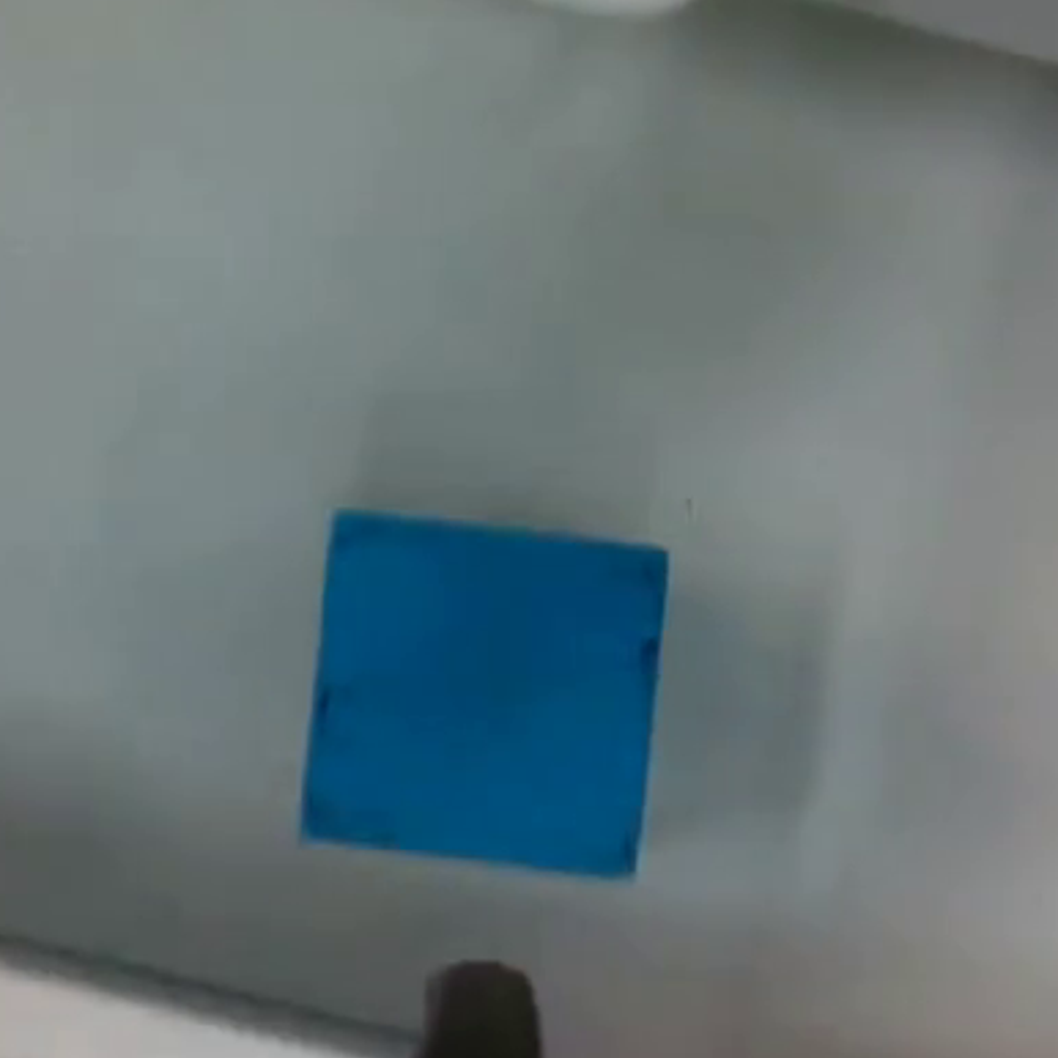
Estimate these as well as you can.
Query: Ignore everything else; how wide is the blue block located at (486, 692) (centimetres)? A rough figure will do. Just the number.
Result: 5
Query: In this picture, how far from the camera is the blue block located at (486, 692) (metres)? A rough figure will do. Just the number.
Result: 0.25
